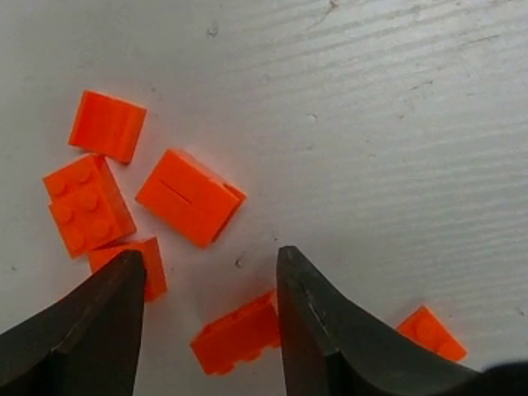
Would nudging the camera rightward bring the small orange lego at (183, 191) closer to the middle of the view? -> no
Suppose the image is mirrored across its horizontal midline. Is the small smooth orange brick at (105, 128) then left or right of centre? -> left
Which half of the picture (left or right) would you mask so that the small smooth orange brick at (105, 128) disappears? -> left
